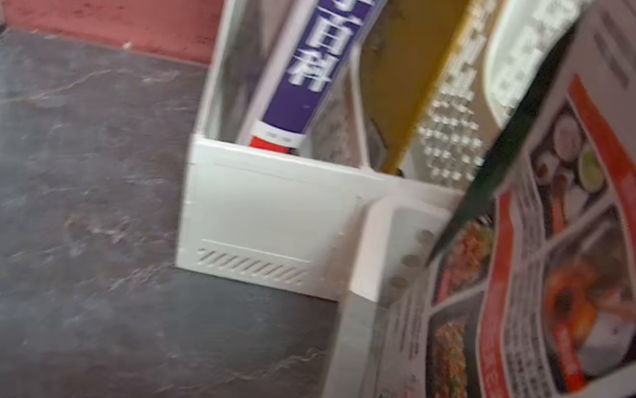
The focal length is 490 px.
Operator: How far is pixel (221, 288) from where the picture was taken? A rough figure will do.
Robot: 28 centimeters
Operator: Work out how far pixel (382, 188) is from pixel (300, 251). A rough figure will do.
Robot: 6 centimeters
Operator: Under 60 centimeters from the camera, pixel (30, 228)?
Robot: yep
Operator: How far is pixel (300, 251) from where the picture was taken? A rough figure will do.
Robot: 27 centimeters
